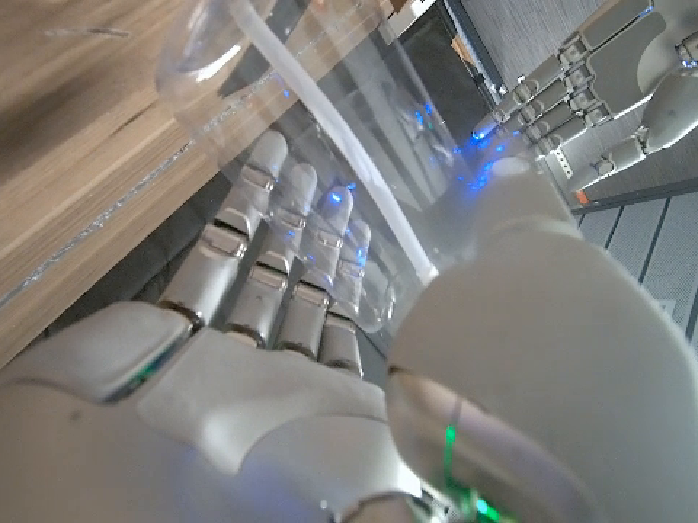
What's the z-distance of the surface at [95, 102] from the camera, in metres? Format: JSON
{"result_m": 0.143}
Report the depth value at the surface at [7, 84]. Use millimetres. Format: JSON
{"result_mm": 100}
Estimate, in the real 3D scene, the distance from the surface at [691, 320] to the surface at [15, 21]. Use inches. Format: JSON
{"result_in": 84.2}
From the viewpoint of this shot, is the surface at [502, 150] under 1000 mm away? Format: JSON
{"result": true}
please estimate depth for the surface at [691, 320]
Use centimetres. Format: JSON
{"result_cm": 153.4}
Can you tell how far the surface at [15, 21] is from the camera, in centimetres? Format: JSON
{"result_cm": 8.7}
